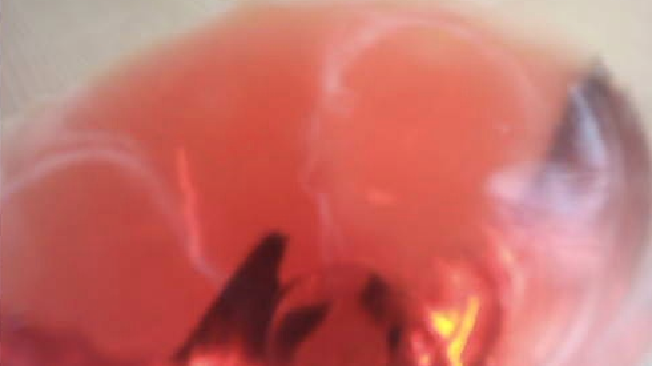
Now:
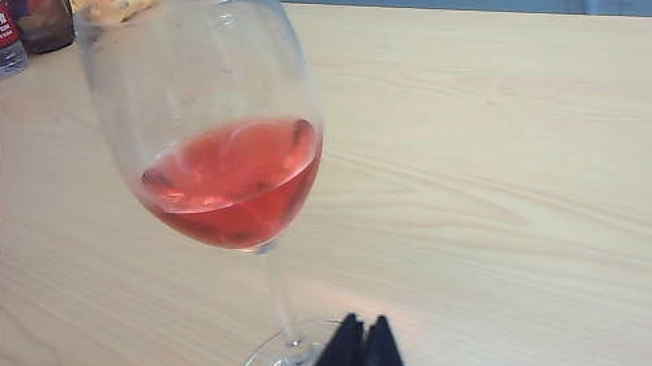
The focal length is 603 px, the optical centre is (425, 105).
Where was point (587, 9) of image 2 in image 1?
out of view
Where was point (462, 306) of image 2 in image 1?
out of view
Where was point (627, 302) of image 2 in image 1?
out of view
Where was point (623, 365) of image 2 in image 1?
out of view
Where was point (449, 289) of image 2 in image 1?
out of view
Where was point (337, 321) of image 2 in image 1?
out of view
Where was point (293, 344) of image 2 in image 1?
out of view
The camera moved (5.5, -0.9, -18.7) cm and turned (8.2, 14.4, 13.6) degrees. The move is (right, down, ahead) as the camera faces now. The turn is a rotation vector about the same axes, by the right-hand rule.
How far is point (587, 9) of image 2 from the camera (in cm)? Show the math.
Match in image 1: out of view, so can't triangulate
Depth ≈ 192.8 cm
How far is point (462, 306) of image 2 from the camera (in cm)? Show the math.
Match in image 1: out of view, so can't triangulate
Depth ≈ 33.9 cm
